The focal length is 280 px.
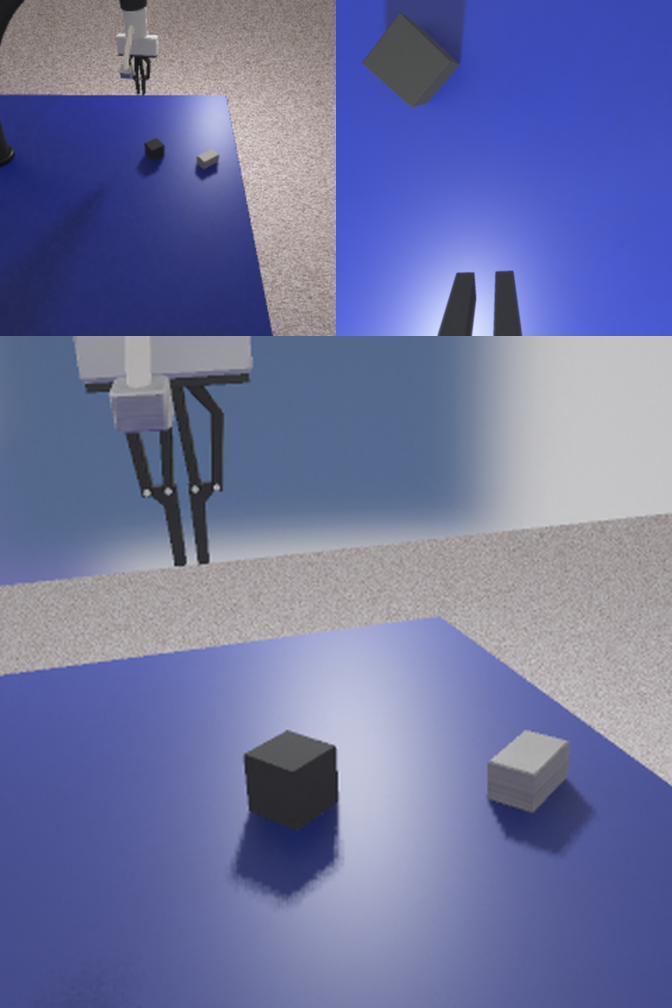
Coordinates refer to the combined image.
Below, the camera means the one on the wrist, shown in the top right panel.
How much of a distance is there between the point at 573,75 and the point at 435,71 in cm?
11.9

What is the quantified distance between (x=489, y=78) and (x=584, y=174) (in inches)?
4.98

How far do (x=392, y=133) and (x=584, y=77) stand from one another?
0.181m

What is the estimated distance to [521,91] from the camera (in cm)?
25.0

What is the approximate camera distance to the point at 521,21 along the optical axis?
23.4cm

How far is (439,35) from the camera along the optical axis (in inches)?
9.34

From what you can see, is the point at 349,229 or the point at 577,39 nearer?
the point at 577,39

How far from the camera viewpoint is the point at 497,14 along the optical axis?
0.763 ft

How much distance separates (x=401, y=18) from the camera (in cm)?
19.3

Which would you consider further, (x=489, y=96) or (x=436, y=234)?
(x=436, y=234)

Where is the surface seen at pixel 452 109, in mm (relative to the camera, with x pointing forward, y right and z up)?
(254, -46, 53)

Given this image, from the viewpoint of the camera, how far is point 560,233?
289 mm

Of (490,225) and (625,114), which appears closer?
(625,114)

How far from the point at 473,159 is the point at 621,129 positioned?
140 mm

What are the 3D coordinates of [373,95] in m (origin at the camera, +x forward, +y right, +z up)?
(0.251, -0.117, 0.065)

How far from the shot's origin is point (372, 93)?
25.1 cm

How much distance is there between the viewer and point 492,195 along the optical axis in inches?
10.94
